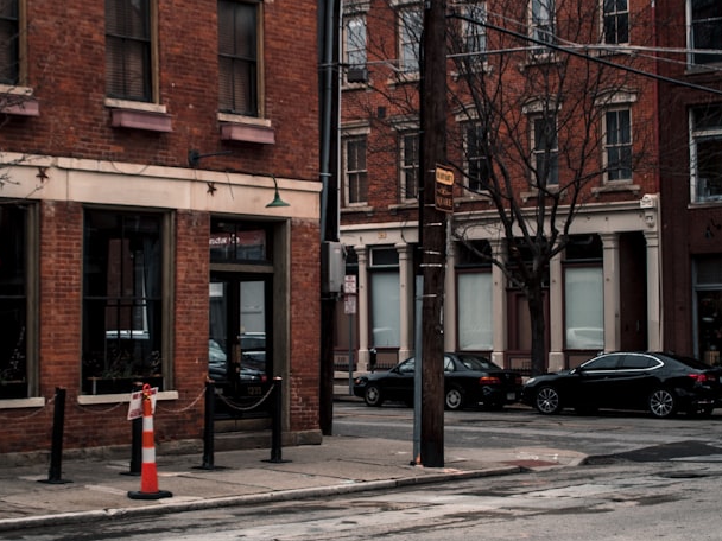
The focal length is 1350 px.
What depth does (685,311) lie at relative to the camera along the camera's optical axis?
35.0 metres

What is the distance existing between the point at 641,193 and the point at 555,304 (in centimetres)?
404

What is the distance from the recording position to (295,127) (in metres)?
20.3

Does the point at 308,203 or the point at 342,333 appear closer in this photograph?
the point at 308,203

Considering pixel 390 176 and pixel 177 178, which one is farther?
pixel 390 176

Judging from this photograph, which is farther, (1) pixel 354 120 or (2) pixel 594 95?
(1) pixel 354 120

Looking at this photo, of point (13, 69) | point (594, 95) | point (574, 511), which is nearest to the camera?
point (574, 511)

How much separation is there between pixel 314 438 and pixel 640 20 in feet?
57.3

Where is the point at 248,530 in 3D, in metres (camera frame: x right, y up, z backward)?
(-1.03, -2.38, -12.29)

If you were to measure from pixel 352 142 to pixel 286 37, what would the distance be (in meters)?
21.0

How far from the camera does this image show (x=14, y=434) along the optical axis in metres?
16.7

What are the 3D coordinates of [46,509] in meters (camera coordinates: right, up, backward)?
(-3.13, -2.38, -13.33)

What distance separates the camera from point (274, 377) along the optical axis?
65.4 ft

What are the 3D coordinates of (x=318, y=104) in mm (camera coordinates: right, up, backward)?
(-664, 2605, -21143)

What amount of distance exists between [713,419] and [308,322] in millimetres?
11452

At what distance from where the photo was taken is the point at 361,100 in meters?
39.8

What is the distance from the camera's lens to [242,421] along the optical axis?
20.1 m

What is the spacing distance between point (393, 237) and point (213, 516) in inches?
1081

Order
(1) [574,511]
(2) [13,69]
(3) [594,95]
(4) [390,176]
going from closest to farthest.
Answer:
(1) [574,511] → (2) [13,69] → (3) [594,95] → (4) [390,176]

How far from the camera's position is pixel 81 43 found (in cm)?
1741

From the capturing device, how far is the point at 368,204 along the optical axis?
41205 millimetres

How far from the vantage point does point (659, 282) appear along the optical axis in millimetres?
35410

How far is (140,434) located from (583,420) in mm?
14376
